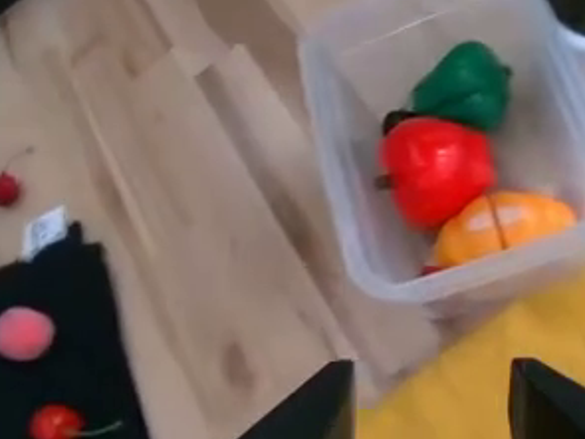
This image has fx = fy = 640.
**Question:** In three-dimensional space, how far apart are pixel 429,64 and pixel 221,46? Round it.
**Answer:** Around 0.19 m

**Question:** Give the depth of pixel 254,8 relative to the camera. Round it.
**Answer:** Around 0.51 m

**Question:** I'm wondering how far pixel 137,362 is from pixel 159,412. Round it.
**Answer:** Around 0.04 m

